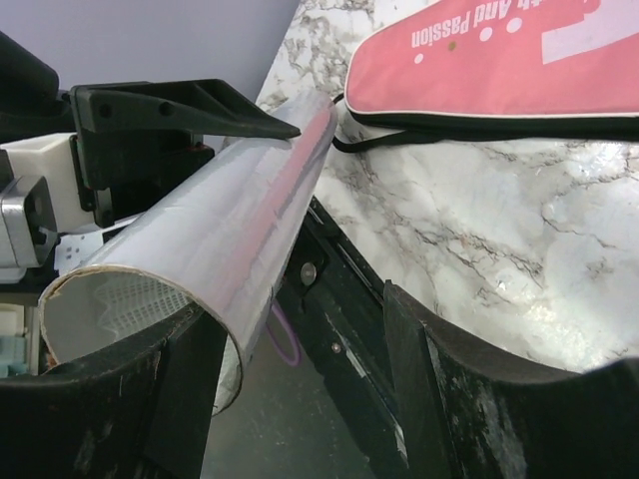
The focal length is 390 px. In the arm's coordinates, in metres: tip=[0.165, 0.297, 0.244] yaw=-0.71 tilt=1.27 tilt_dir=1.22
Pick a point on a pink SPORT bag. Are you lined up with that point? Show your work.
Pink SPORT bag: pixel (466, 70)
Spot straight below the gripper: (306, 293)
Error right in the image: about -0.027 m (as if seen from straight overhead; perspective puts the point's pixel right of the landing spot)
Error up in the image: about 0.214 m
Image right, in the arm's axes = (cos(yaw), sin(yaw)) = (cos(-0.71), sin(-0.71)) = (0.758, -0.652)
Image up, in the arm's axes = (-sin(yaw), cos(yaw)) = (0.652, 0.758)
Move = error right * image right + error up * image up = -0.027 * (0.758, -0.652) + 0.214 * (0.652, 0.758) = (0.119, 0.180) m
Target = tip + move = (0.165, 0.297) + (0.119, 0.180) = (0.284, 0.477) m
Distance to move = sqrt(0.119^2 + 0.180^2) = 0.216 m
Lined up (within 0.02 m)? 0.216 >= 0.02, so no
